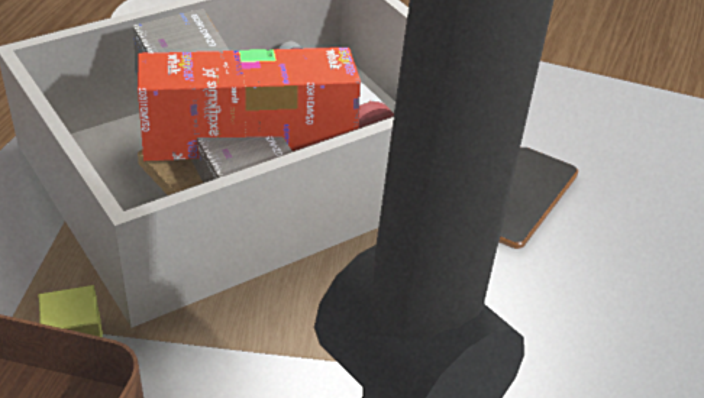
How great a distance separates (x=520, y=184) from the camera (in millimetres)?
1065

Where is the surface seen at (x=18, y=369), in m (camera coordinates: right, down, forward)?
(-0.275, 0.141, 0.875)

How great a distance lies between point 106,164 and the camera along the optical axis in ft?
3.548

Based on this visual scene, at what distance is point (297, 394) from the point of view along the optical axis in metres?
0.864

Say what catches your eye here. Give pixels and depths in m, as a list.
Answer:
- box (245, 97): 0.934 m

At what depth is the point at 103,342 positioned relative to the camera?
831 mm

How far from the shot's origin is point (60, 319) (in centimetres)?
86.2

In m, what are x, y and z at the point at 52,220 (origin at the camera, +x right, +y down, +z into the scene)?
(-0.288, 0.021, 1.019)

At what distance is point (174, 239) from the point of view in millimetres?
882

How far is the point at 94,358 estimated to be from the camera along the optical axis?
33.37 inches

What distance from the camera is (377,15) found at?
1.150 meters
